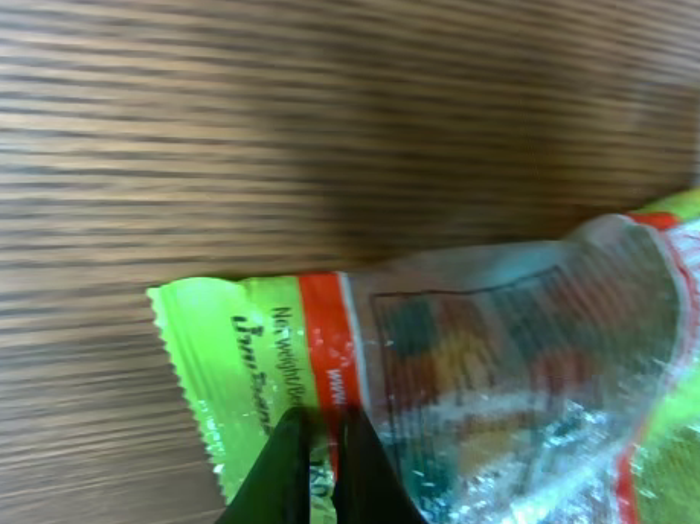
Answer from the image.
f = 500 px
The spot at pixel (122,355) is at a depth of 92 millimetres.
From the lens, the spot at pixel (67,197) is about 79 millimetres away.
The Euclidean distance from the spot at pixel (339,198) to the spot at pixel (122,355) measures 52 millimetres.
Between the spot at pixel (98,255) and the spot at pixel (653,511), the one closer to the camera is the spot at pixel (98,255).
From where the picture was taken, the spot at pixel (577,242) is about 106 millimetres away.
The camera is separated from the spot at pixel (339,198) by 99 millimetres.
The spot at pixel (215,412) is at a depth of 94 millimetres.
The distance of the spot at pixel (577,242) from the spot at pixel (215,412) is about 81 millimetres.
